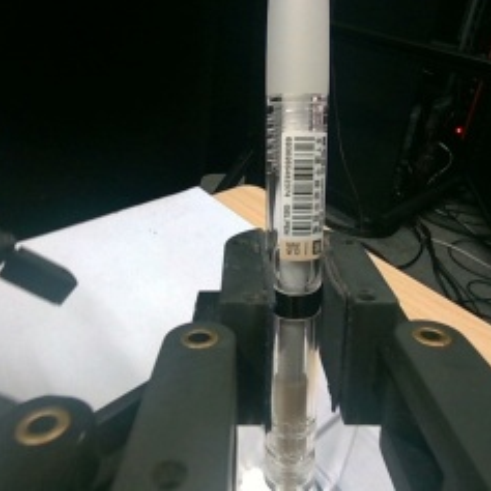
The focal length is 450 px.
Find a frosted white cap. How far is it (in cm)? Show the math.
Pixel: (297, 25)
Edges: (268, 44), (328, 44)
Apparent size = 328 − 268 = 60 px
True size ≈ 1.1 cm
Distance from the camera = focal length × true size ÷ apparent size = 450 × 1.1 ÷ 60 = 8.3 cm
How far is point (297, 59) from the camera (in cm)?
8.1
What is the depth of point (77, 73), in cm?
74.9
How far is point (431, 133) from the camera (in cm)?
177.3
